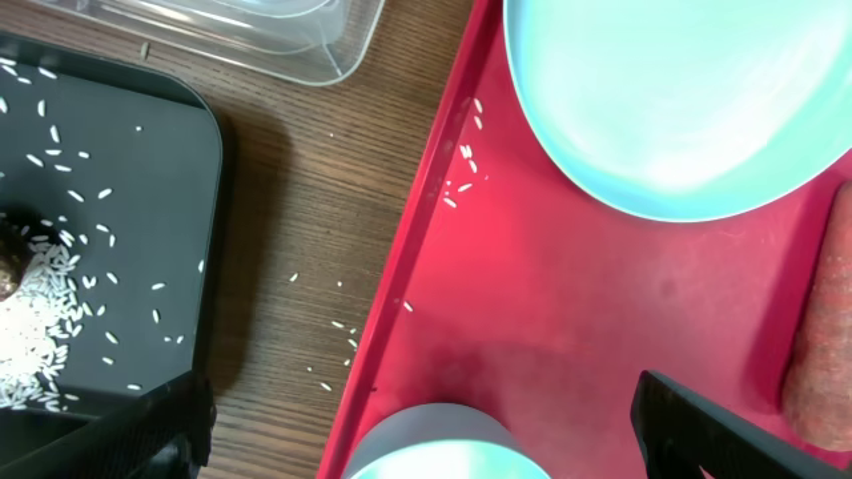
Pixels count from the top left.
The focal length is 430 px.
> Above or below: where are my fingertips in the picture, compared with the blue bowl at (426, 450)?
In the picture, the fingertips are above the blue bowl at (426, 450).
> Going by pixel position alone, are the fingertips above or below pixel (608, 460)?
The fingertips appear above pixel (608, 460) in the camera image.
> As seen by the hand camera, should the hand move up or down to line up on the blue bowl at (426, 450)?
Camera frame says down.
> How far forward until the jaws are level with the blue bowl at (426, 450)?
Around 2.2 in forward.
